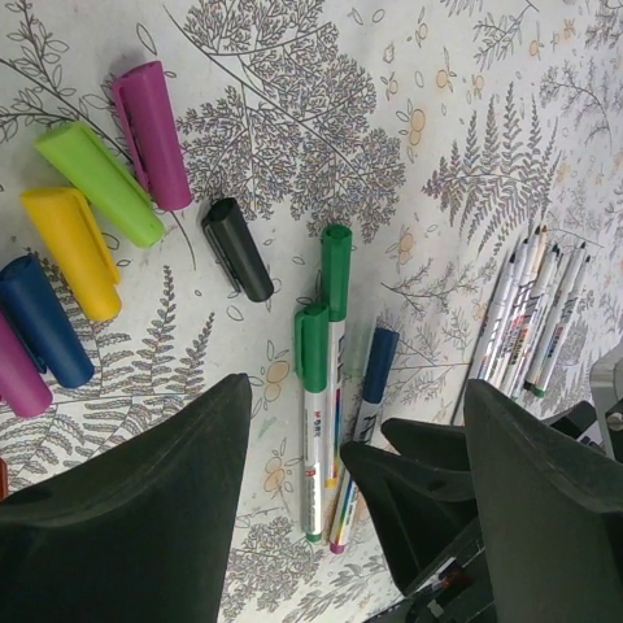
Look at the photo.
The green-capped pen located at (69, 146) lies to the gripper's left.
From the fingertips, the nearer of the blue cap located at (383, 349) and the black cap located at (222, 223) is the black cap.
The green-capped pen located at (69, 146) lies ahead of the gripper tips, along the gripper axis, by 0.04 metres.
